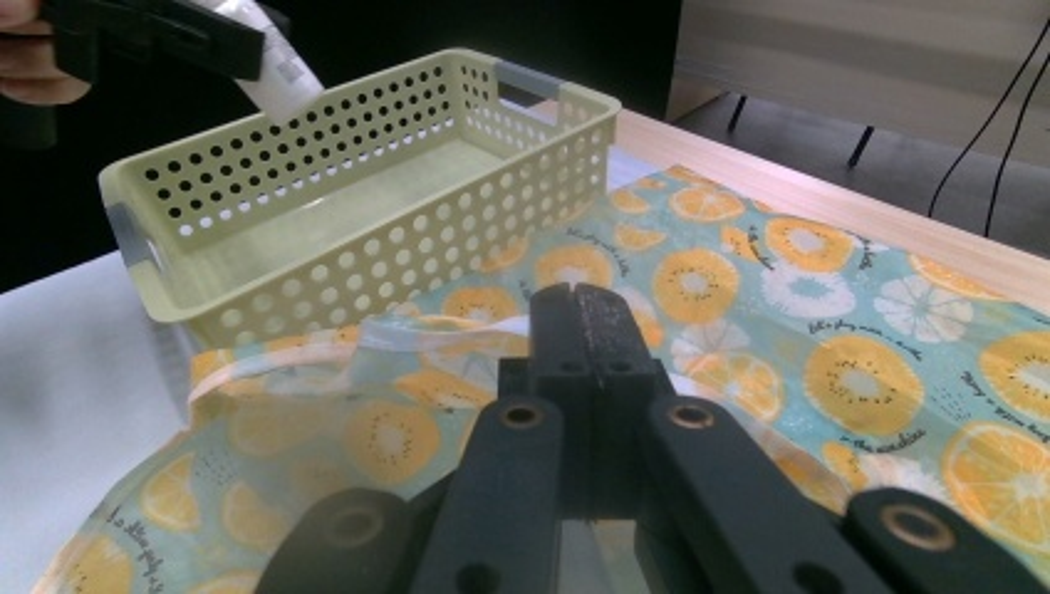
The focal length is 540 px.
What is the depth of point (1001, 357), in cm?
24.4
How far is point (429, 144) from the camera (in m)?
0.499
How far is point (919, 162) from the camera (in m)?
1.538
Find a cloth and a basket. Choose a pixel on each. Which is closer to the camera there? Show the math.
Cloth: pixel (870, 360), depth ≈ 25.4 cm
Basket: pixel (290, 226), depth ≈ 42.6 cm
Depths: 25.4 < 42.6
Closer to the camera: cloth
